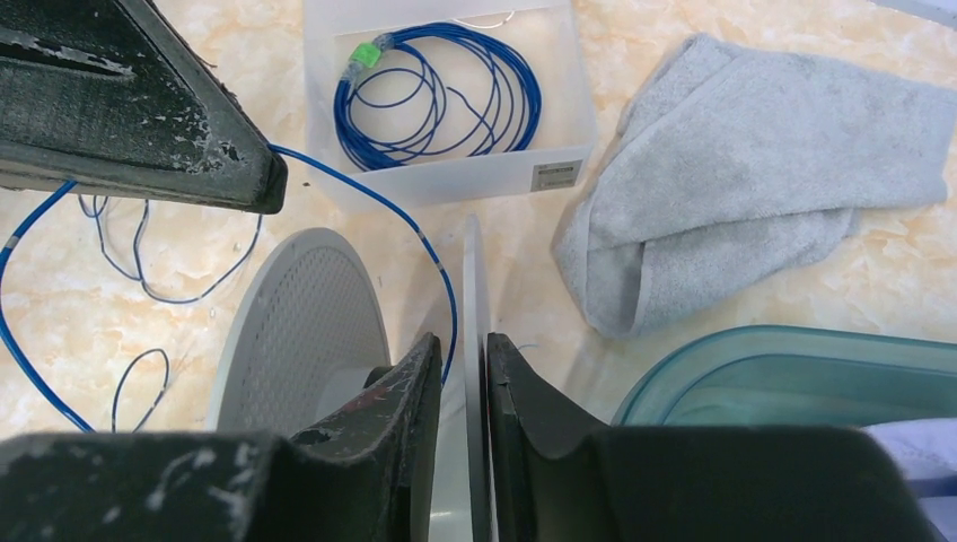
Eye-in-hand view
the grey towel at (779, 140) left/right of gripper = right
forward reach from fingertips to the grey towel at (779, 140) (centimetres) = 17
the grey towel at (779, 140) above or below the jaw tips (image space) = above
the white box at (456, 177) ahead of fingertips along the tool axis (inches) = 6
